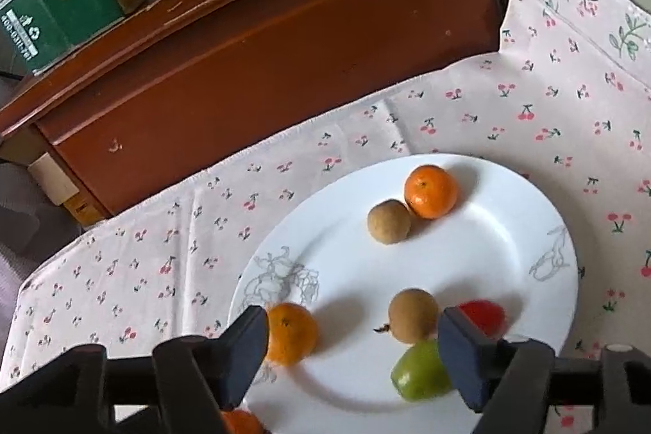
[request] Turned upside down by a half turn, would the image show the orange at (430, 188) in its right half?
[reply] No.
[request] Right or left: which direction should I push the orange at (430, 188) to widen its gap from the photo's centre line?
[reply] Right.
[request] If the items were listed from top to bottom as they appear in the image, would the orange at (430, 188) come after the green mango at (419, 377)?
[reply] No.
